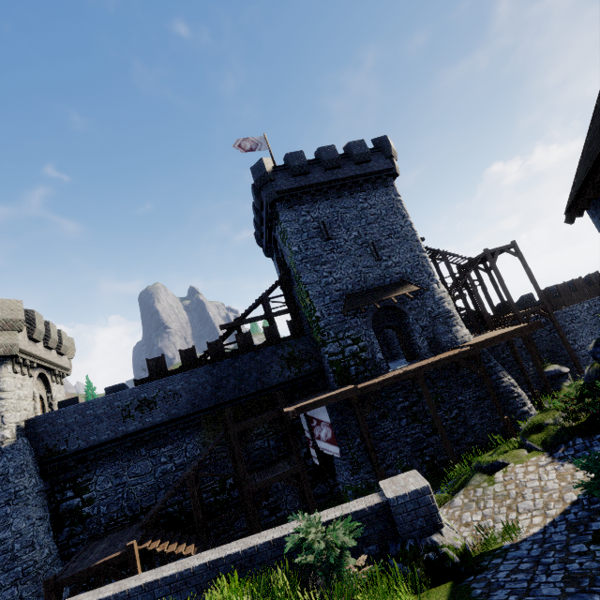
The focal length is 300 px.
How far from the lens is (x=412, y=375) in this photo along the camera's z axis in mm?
16891

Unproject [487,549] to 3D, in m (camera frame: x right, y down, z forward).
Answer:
(4.78, 6.39, 7.67)

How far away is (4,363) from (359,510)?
2009 centimetres

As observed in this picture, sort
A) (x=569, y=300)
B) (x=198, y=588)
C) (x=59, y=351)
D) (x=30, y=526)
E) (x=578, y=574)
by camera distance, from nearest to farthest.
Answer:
(x=578, y=574), (x=198, y=588), (x=30, y=526), (x=59, y=351), (x=569, y=300)

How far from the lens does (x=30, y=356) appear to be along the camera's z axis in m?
18.6

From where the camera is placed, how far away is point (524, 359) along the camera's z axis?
23562 millimetres

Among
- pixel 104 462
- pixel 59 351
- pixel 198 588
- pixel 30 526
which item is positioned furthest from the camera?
pixel 59 351

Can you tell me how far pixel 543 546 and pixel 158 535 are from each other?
15.3 metres

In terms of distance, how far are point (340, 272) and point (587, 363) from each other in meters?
23.3

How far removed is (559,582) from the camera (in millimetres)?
4531

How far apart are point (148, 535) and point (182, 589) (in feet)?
31.9

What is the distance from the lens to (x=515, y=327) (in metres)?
19.5

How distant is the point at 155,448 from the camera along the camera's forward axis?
18.3 metres

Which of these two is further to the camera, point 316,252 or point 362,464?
point 316,252

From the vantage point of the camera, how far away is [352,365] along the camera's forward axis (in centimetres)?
1955

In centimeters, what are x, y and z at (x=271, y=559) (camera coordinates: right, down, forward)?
(-64, 578, 669)

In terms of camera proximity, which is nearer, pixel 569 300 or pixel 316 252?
pixel 316 252

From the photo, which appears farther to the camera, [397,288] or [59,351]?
[59,351]

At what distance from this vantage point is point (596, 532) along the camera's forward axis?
6.06m

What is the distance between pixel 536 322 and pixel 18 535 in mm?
29958

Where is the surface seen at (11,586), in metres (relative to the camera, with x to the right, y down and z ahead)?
(-12.78, 12.69, 13.30)

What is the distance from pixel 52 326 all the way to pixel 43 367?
9.57ft

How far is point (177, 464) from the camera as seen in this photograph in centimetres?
1833
